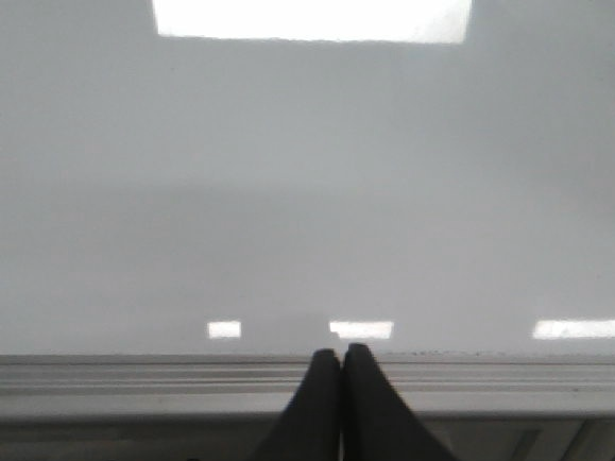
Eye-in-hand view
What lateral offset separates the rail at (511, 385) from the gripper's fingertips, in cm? 6.0 right
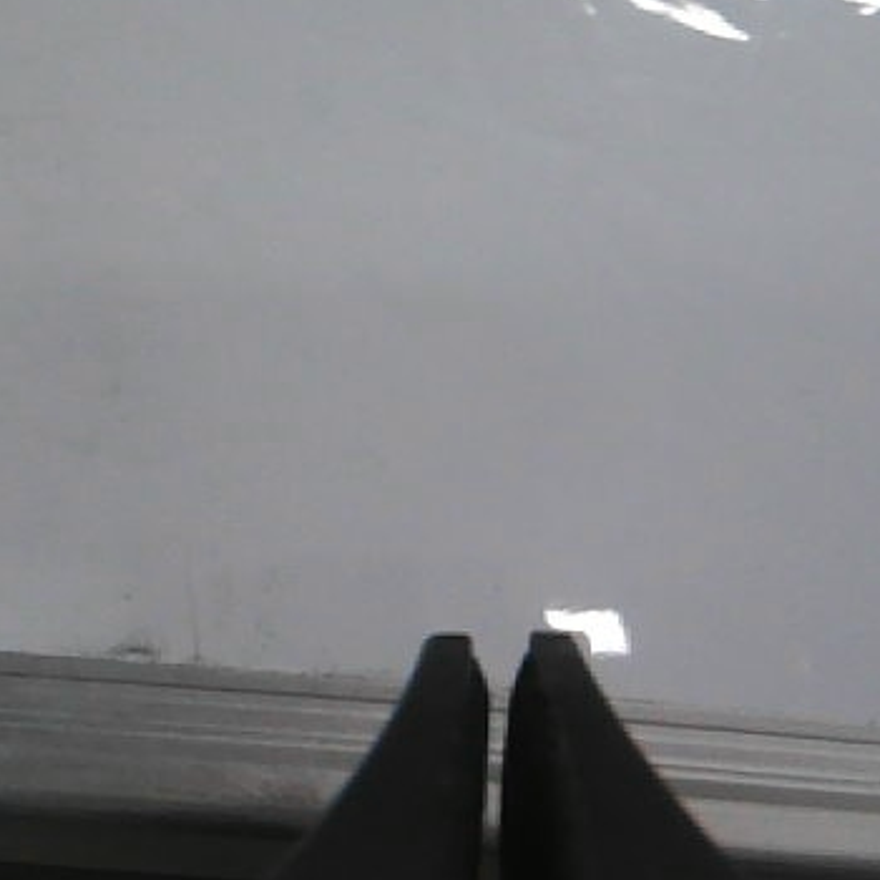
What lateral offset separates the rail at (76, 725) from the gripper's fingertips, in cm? 5.6 left
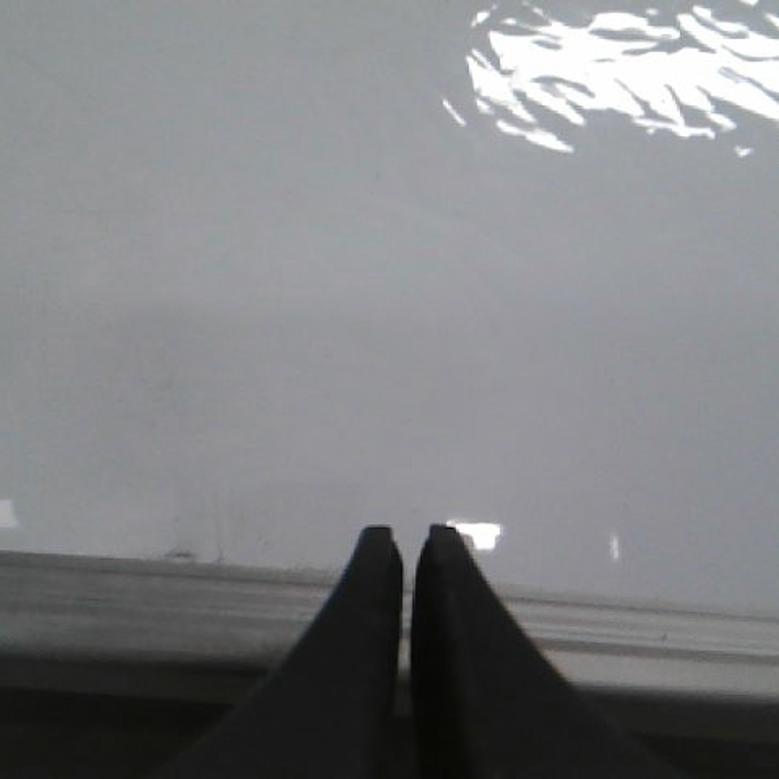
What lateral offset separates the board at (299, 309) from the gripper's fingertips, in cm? 2.3 left
